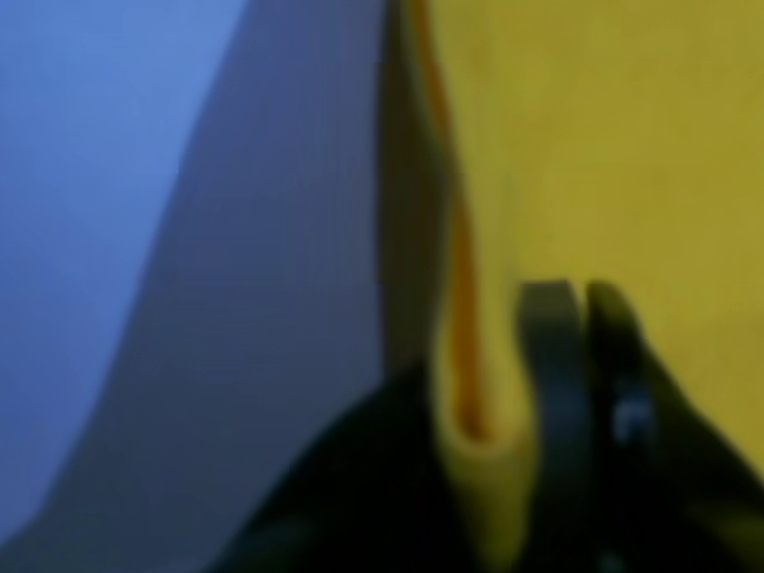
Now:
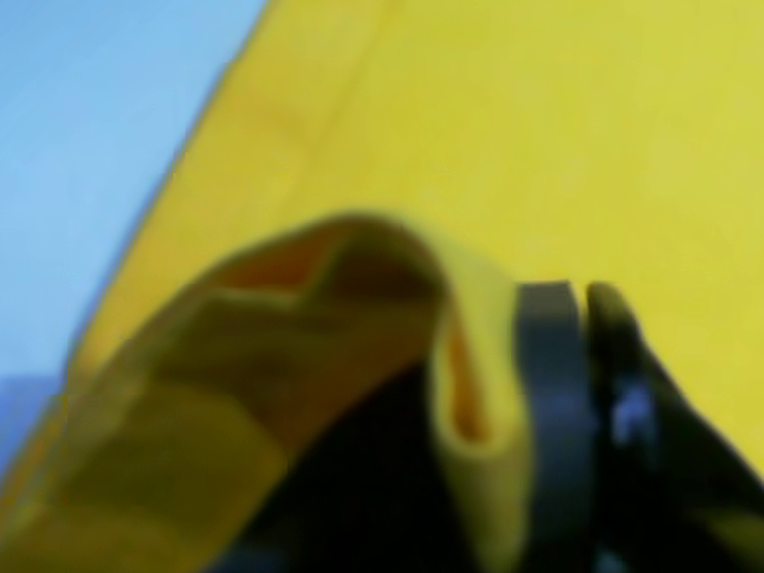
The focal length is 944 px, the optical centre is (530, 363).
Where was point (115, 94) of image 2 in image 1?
out of view
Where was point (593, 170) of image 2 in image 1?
out of view
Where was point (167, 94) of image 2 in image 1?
out of view
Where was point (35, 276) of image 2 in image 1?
out of view
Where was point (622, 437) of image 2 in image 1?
on the gripper
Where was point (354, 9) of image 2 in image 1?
out of view
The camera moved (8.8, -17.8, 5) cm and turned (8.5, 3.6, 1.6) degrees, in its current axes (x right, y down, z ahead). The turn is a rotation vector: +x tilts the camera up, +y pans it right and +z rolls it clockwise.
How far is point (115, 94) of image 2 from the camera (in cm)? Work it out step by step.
In image 1: out of view, so can't triangulate
Depth ≈ 17.0 cm
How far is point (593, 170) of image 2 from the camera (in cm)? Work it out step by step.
In image 1: out of view, so can't triangulate
Depth ≈ 19.9 cm
